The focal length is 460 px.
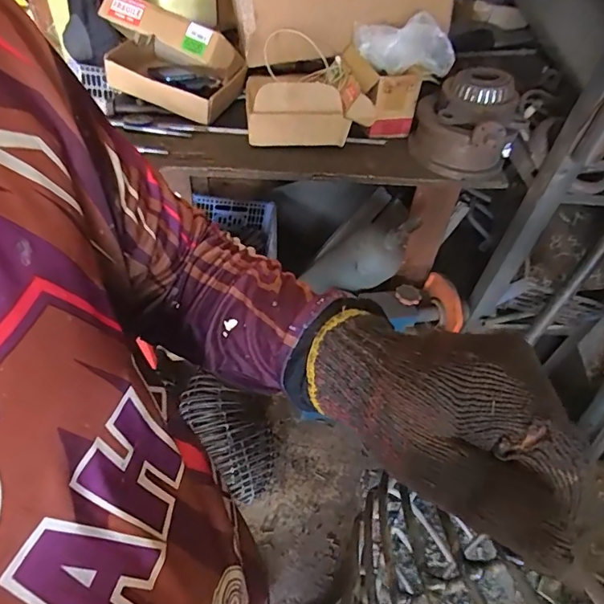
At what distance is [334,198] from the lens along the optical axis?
1.650 meters

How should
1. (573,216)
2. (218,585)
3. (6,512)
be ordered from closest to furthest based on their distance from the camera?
(6,512) < (218,585) < (573,216)

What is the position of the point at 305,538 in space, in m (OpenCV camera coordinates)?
(0.010, 0.627, 1.226)

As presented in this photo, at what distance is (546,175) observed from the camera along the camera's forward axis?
3.204 feet

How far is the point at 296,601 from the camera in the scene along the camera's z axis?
1.141m

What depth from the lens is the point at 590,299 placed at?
1.183 meters

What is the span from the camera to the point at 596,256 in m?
1.014

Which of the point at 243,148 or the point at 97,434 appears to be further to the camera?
the point at 243,148

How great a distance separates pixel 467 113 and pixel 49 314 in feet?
3.237

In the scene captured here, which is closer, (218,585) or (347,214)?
(218,585)

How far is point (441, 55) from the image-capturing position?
3.423ft

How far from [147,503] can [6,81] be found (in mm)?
212

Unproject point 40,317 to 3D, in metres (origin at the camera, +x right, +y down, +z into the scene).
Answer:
(-0.103, 0.006, 0.182)

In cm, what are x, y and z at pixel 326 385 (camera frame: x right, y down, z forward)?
(1.3, 4.5, 25.2)

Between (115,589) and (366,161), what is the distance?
934mm

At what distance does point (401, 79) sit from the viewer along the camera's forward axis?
103.2 centimetres

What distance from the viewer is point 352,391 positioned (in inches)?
9.49

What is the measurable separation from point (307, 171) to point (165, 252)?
2.407 feet

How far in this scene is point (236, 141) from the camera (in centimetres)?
104.3

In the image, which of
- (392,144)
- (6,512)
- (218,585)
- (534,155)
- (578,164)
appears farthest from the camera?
(392,144)

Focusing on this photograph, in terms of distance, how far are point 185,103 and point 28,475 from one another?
40.47 inches

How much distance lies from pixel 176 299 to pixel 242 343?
2.51 inches

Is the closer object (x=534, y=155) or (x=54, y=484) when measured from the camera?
(x=54, y=484)
